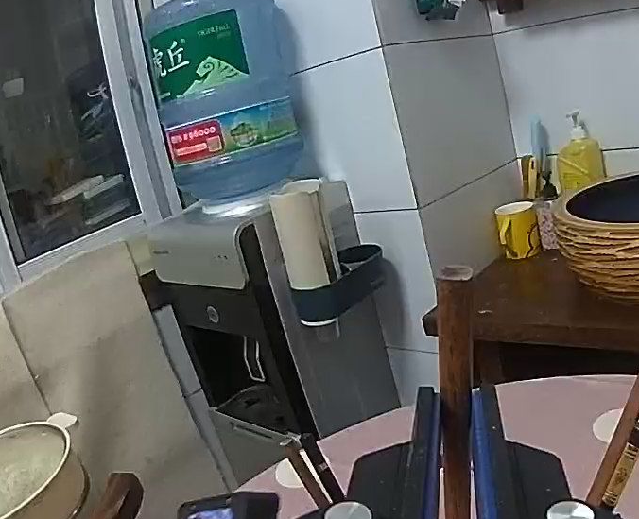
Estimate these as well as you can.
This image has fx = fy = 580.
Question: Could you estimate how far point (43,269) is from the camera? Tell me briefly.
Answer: Looks like 42.4 inches.

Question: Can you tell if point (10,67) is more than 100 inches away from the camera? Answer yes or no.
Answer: no

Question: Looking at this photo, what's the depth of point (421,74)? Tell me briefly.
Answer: Approximately 41.0 inches.

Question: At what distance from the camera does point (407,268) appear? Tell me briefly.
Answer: 43.5 inches from the camera.

